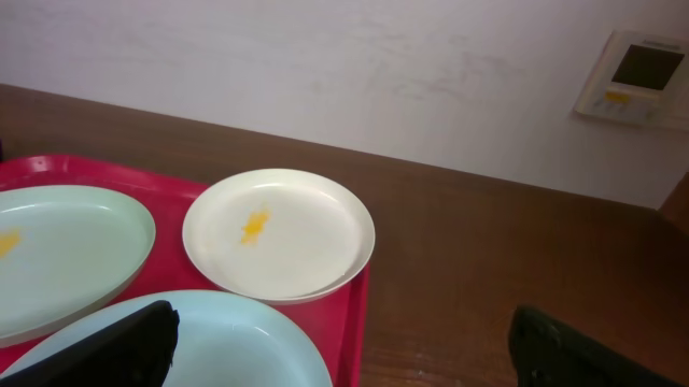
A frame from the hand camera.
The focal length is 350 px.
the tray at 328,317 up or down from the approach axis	down
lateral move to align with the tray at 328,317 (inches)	left: 0.5
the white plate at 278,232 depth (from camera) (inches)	14.4
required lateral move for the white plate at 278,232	left
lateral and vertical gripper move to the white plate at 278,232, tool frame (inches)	left: 2.7, then down: 4.7
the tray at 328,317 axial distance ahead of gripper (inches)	6.0
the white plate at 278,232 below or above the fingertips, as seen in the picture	above
